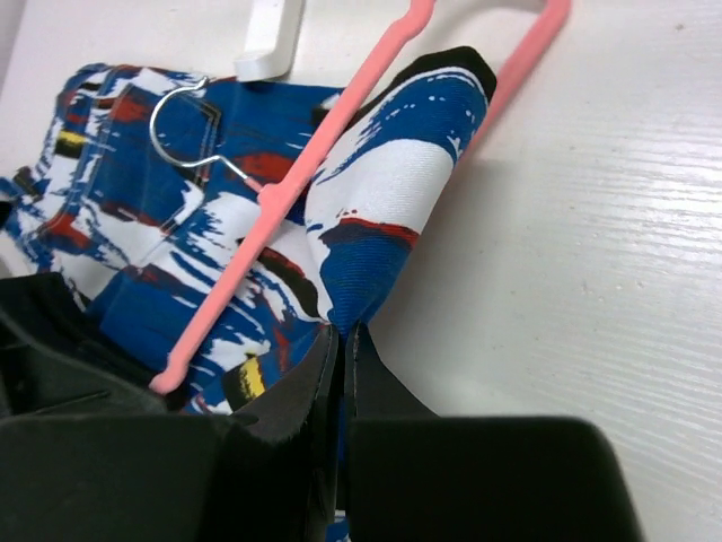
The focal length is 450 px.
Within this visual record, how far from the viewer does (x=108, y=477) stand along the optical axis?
3.1cm

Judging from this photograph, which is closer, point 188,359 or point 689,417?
point 689,417

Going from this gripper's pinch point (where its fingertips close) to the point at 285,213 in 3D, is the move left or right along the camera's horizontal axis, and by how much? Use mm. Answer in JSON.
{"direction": "left", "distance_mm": 34}

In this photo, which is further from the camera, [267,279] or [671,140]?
[267,279]

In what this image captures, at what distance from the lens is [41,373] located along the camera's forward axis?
245 mm

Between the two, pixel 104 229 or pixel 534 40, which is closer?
pixel 534 40

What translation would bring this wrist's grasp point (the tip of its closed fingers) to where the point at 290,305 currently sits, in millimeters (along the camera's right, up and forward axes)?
(-32, 3, 80)

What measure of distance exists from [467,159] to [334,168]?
0.292 ft

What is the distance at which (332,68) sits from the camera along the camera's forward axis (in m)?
0.296

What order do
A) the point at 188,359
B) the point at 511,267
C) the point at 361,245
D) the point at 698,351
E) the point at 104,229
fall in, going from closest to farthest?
the point at 361,245 → the point at 698,351 → the point at 511,267 → the point at 188,359 → the point at 104,229

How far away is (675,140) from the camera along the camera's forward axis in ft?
0.610

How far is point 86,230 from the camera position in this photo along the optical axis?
383mm

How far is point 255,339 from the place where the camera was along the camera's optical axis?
24.4 centimetres

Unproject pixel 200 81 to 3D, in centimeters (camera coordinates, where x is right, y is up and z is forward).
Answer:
(-12.7, 15.0, 34.6)

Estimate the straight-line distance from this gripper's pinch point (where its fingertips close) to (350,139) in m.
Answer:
0.081

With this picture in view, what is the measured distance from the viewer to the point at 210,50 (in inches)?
14.67

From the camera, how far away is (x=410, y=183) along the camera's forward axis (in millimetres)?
149

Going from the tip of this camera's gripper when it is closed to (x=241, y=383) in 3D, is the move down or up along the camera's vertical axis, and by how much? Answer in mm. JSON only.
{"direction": "down", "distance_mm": 39}

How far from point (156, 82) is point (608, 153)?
1.133 feet

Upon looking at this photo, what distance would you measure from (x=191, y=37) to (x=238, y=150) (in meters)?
0.166

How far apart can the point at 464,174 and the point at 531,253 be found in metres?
0.056

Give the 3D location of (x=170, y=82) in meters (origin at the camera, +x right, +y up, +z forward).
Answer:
(-0.157, 0.156, 0.361)

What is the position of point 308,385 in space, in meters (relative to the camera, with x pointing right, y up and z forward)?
(-0.011, -0.023, 0.091)

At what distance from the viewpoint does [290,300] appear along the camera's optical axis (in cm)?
22.9

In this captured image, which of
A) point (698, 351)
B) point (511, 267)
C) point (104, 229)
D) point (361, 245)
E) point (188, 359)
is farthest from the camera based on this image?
point (104, 229)

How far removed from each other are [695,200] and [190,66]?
0.384 meters

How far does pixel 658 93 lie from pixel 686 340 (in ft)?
0.348
